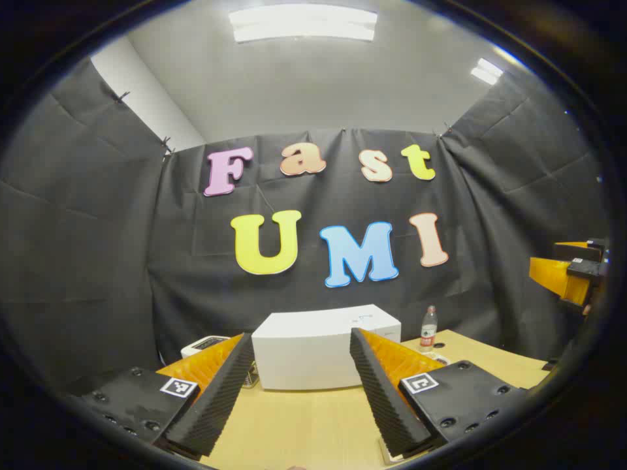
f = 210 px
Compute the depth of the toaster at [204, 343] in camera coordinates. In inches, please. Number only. 24.6
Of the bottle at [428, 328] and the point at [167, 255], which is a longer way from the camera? point at [167, 255]
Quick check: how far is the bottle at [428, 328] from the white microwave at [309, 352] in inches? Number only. 19.8
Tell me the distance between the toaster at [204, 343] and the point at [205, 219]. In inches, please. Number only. 27.8
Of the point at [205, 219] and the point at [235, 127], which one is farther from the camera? point at [235, 127]
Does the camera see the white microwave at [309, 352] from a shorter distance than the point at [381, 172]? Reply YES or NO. YES
